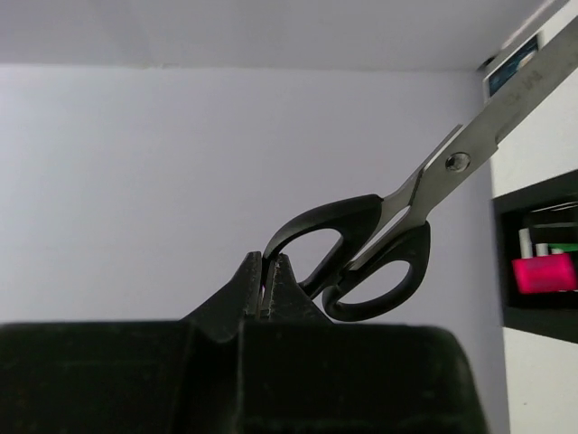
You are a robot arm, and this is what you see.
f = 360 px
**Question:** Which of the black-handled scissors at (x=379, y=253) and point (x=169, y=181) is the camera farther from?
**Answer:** Looks like point (x=169, y=181).

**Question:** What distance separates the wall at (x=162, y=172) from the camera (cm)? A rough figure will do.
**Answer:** About 55 centimetres.

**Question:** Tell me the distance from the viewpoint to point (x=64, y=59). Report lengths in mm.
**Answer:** Maybe 548 millimetres.

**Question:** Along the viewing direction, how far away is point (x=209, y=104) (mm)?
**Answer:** Roughly 563 millimetres.

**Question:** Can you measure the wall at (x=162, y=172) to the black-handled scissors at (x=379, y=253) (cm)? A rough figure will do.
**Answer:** Roughly 48 centimetres in a straight line.

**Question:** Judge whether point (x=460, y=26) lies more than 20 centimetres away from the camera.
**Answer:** Yes

